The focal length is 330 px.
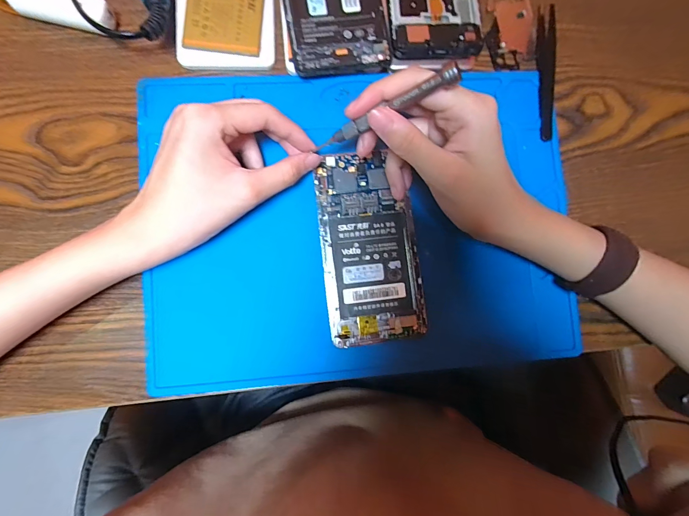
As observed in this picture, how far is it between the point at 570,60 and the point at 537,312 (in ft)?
0.69

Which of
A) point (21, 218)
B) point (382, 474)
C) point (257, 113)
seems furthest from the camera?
point (382, 474)

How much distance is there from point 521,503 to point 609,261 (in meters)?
0.18

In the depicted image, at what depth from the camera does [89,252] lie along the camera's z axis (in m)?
0.19

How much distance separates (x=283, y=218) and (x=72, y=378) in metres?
0.18

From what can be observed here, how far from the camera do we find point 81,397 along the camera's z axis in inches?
8.98

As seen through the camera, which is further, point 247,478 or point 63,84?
point 247,478

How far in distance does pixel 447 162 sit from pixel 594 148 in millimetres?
173

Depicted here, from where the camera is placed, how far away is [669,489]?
19.7 centimetres

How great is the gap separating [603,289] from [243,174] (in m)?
0.24

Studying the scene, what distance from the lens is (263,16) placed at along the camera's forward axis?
24.8cm

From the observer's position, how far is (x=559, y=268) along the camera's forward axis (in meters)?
0.23

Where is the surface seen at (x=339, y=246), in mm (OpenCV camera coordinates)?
(-4, -9, 242)

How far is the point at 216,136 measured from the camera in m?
0.19

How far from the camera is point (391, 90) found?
0.19 metres

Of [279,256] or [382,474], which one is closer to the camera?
[279,256]

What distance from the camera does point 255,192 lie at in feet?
0.68

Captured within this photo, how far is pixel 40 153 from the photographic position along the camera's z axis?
0.776 ft

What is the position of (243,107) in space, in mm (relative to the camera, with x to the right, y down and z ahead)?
(-59, -88, 194)

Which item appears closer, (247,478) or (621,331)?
(621,331)

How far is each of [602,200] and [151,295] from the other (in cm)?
35.5

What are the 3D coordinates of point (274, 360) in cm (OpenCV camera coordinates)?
(-5.1, 7.5, 24.0)

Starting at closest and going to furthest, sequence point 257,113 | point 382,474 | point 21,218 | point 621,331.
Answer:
1. point 257,113
2. point 21,218
3. point 621,331
4. point 382,474
